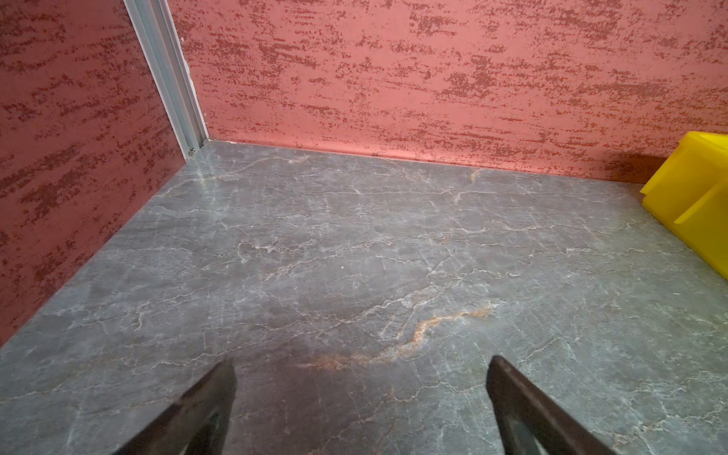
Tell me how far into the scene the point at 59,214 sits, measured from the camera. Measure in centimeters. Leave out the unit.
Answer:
25.5
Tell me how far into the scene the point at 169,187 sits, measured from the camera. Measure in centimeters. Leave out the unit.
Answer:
32.0
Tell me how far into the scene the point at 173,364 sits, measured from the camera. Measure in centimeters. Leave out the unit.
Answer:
18.3
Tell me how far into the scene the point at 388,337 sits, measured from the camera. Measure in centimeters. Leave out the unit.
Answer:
21.0
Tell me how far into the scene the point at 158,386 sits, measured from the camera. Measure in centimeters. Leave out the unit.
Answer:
17.3
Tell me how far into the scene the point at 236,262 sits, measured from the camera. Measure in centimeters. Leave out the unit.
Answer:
25.1
